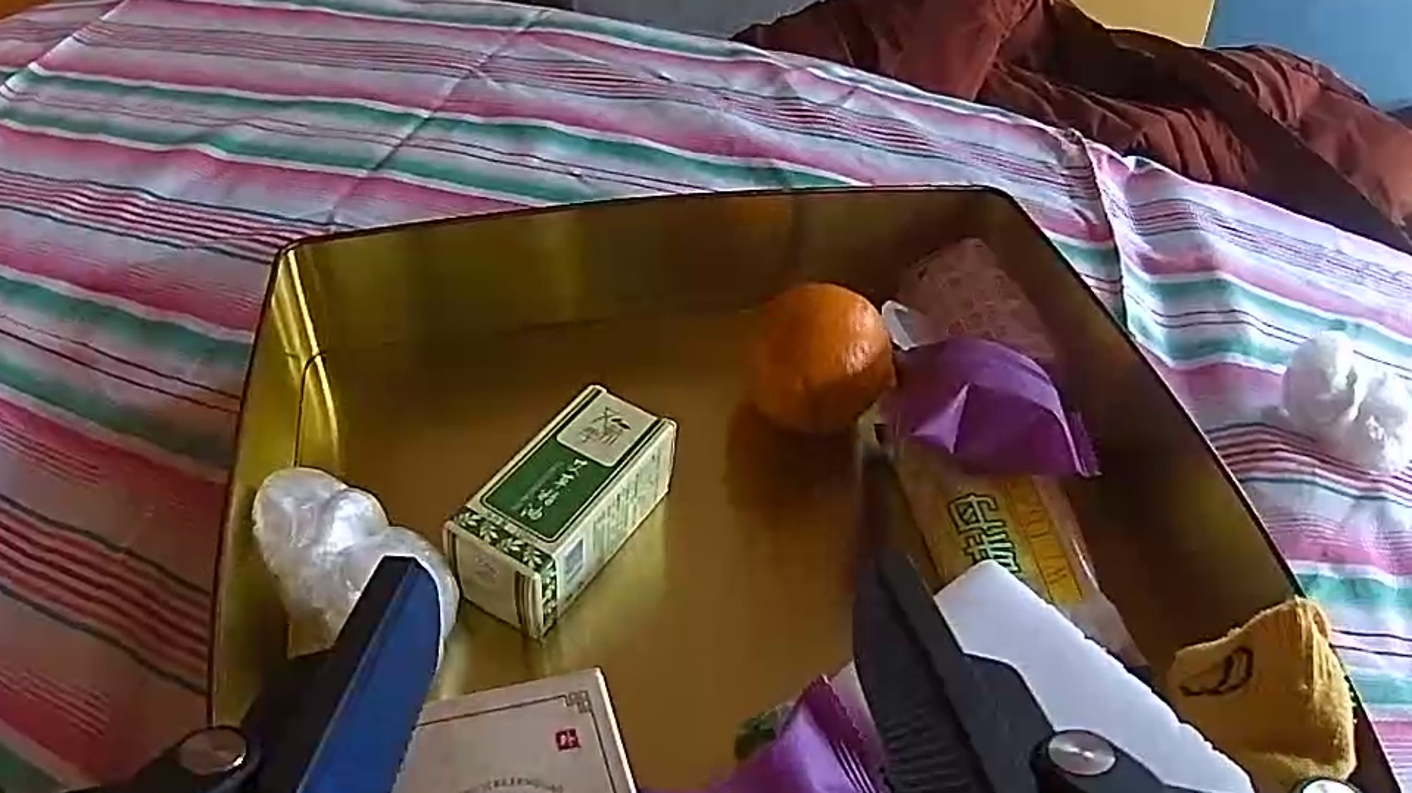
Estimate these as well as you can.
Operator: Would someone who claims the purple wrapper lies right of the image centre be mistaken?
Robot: no
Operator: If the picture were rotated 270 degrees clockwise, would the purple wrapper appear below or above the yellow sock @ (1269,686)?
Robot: below
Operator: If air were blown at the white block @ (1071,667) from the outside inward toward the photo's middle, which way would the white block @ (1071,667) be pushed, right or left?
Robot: left
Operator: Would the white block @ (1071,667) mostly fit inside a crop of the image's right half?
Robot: yes
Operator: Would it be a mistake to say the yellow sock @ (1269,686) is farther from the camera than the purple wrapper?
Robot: yes
